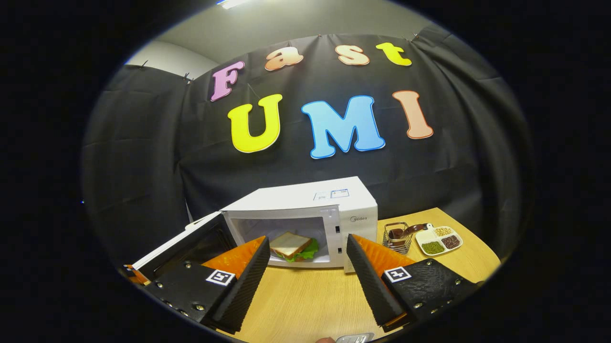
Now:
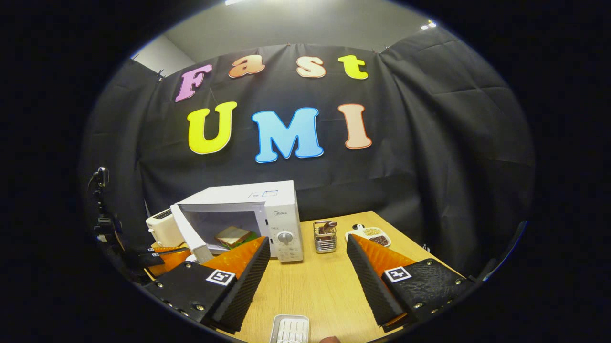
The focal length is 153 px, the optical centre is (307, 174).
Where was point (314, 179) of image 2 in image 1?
[377, 174]
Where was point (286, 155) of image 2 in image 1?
[345, 148]
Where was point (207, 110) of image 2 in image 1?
[249, 106]
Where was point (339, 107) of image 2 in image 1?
[393, 95]
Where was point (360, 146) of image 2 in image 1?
[422, 136]
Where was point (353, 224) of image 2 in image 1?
[423, 223]
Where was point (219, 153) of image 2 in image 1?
[268, 150]
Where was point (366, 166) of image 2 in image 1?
[431, 157]
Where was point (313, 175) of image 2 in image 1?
[376, 169]
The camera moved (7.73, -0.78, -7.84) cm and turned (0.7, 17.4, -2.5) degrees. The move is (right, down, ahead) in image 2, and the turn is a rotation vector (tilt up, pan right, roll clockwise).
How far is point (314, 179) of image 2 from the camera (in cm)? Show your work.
Same point in image 1: (377, 174)
Lens distortion: too large to triangulate
Depth by eye ≈ 76.7 cm
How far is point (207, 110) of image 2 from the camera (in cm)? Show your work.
Same point in image 1: (249, 106)
Lens distortion: too large to triangulate
Depth by eye ≈ 66.8 cm
